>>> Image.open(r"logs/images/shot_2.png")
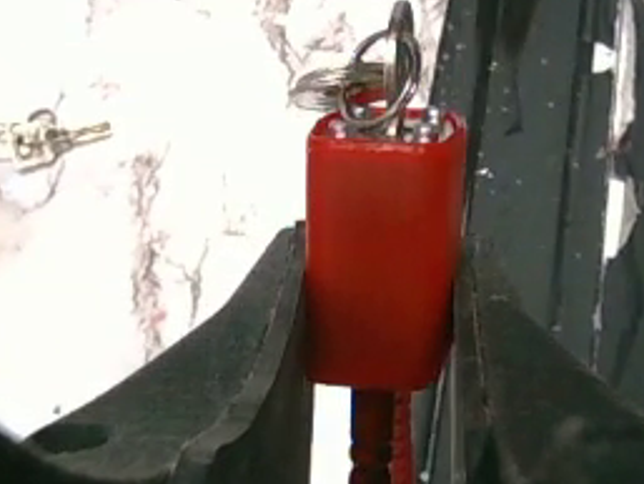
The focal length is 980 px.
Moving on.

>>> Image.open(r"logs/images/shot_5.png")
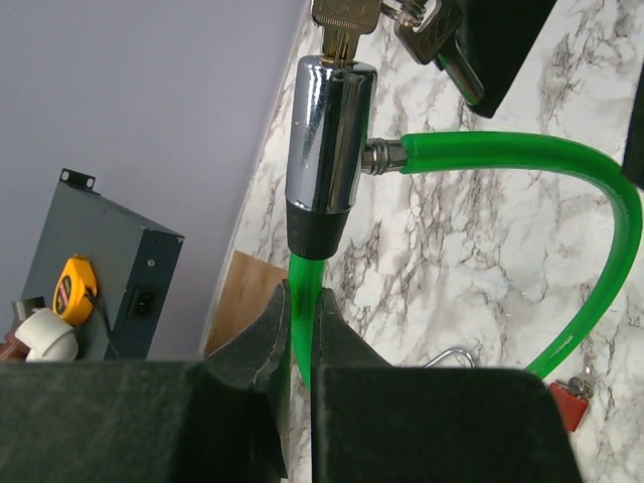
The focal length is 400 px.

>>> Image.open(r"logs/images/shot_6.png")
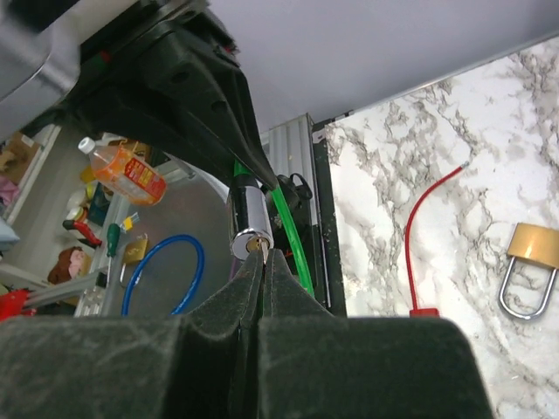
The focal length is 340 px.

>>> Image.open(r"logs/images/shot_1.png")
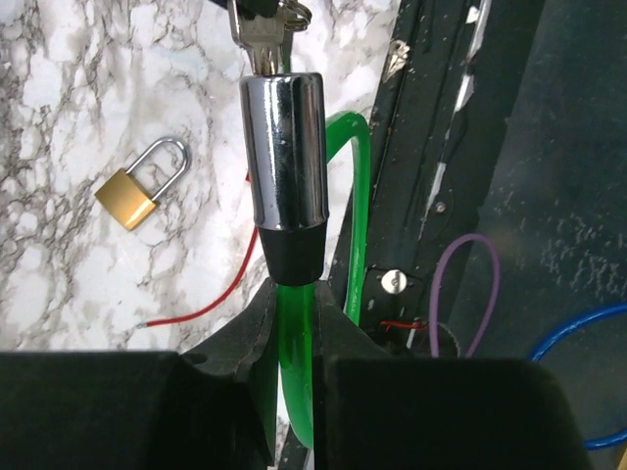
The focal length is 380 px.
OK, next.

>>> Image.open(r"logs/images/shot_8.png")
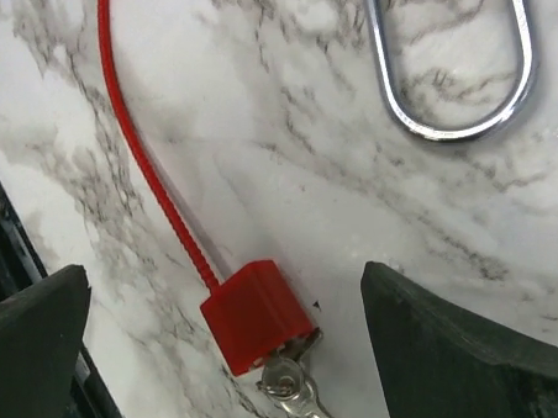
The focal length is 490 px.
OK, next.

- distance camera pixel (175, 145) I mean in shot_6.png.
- 0.184 metres
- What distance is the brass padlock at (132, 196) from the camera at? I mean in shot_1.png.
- 0.425 metres
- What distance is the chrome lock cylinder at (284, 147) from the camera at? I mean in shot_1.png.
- 0.096 metres
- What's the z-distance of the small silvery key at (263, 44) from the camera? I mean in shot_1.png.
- 0.094 metres
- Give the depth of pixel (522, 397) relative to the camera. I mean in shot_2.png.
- 0.086 metres
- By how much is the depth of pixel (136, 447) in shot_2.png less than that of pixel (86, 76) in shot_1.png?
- 0.340 metres
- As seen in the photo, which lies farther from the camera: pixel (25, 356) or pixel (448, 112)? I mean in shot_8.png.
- Pixel (448, 112)
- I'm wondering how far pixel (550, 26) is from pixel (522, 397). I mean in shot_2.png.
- 0.395 metres
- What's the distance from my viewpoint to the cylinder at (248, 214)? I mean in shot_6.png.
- 0.175 metres
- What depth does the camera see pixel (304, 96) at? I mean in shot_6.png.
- 0.698 metres
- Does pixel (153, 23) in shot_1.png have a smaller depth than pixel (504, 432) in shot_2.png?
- No
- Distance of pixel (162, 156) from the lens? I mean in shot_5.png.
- 0.655 metres
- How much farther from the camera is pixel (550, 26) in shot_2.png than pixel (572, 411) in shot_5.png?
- 0.094 metres
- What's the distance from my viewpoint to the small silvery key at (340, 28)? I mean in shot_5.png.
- 0.098 metres
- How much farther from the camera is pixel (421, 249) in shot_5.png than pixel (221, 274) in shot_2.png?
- 0.097 metres
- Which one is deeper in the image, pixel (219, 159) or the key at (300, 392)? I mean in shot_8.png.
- Pixel (219, 159)
